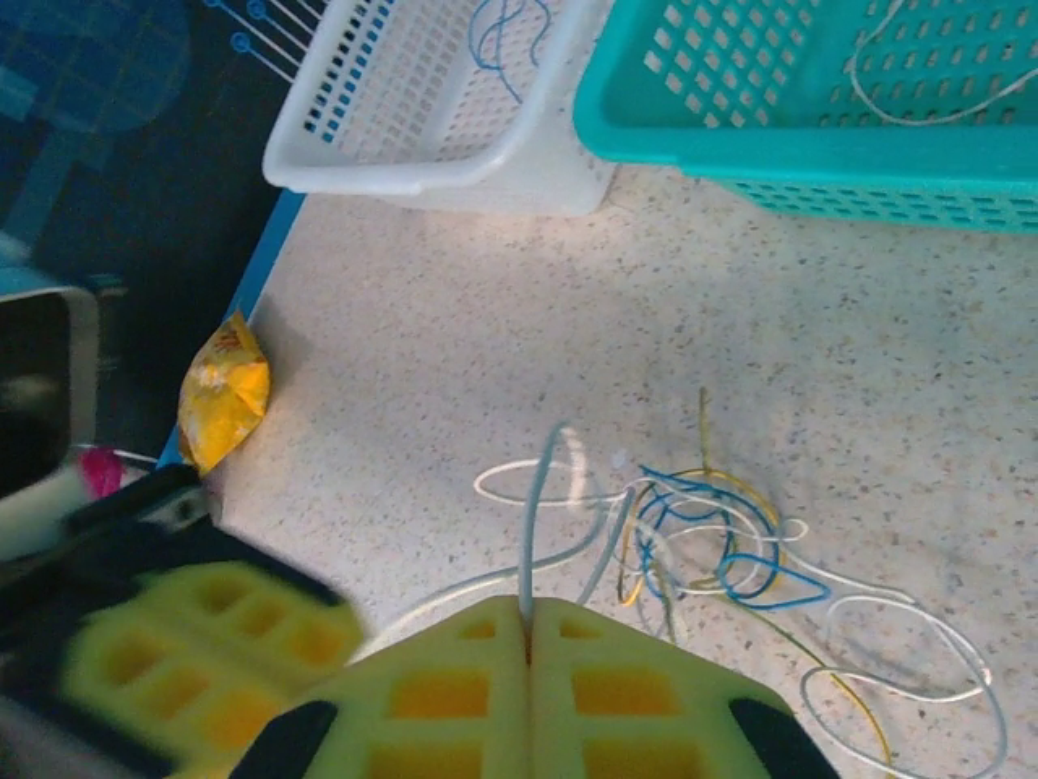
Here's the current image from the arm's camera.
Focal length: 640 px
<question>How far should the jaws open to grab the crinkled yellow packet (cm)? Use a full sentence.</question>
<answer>A gripper closing on the crinkled yellow packet needs an opening of about 7.5 cm.</answer>
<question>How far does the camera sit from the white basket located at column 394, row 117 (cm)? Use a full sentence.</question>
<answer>The camera sees the white basket located at column 394, row 117 at a depth of 47.6 cm.</answer>
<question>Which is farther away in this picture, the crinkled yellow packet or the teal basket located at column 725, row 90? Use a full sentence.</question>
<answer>Between the crinkled yellow packet and the teal basket located at column 725, row 90, the one lying at greater depth is the crinkled yellow packet.</answer>
